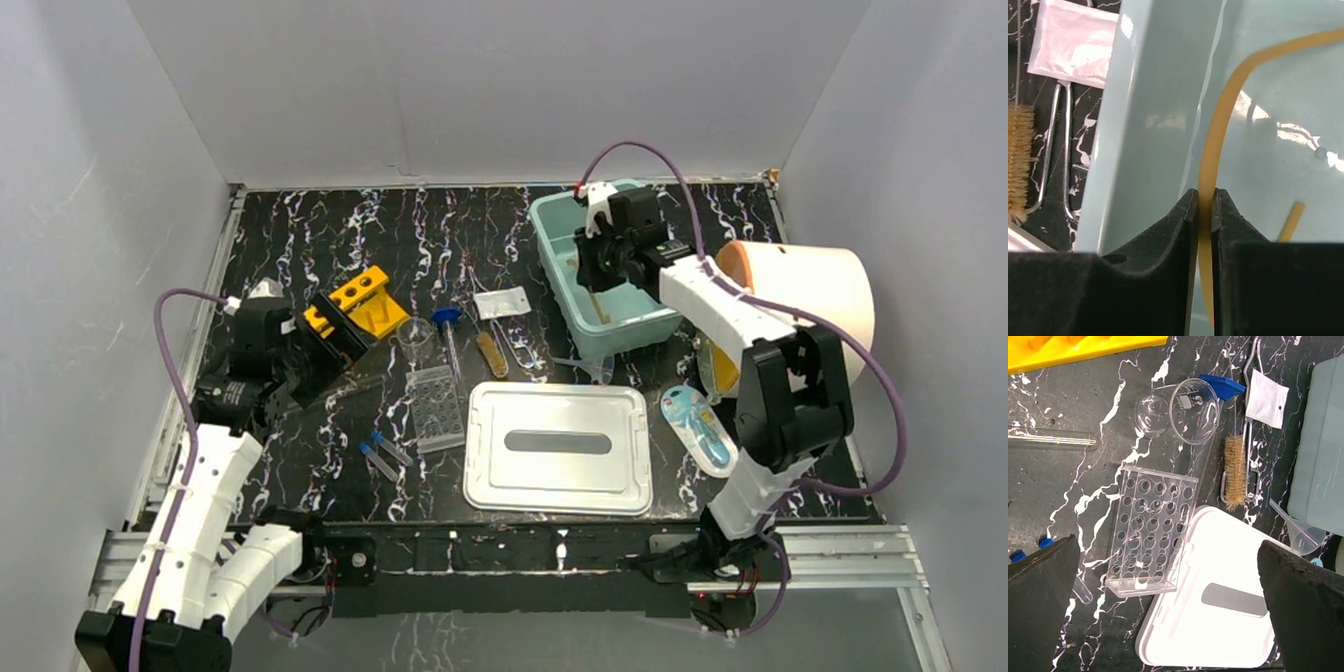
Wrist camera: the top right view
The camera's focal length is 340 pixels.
Compared with the fingertips, the metal forceps located at [1065, 121] sit off to the side by twelve centimetres left.
Distance from the fingertips to the teal bin located at [1140, 81]: six centimetres.
Moving straight along its axis, the tool tip reaches the level of the metal forceps located at [1065, 121] after twelve centimetres.
